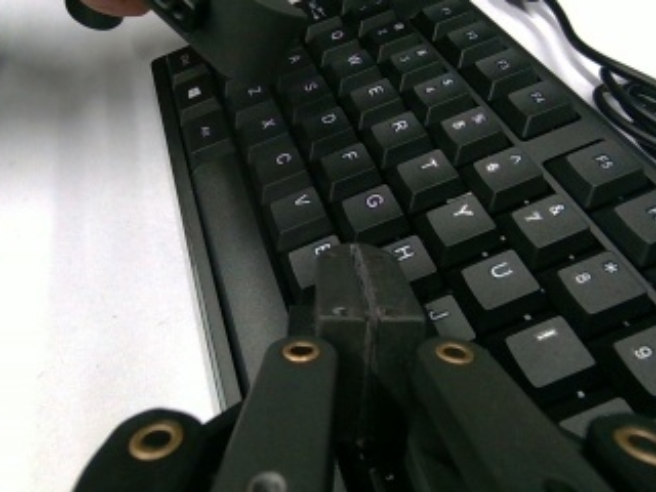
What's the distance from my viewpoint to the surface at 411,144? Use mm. It's roughly 137mm from the lens.
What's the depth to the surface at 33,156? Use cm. The depth is 18.8cm.
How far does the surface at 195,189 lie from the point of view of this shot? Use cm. Somewhere near 14.6cm.
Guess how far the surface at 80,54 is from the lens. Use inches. I'd estimate 8.9in.
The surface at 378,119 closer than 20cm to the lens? yes
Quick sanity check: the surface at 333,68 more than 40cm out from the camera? no
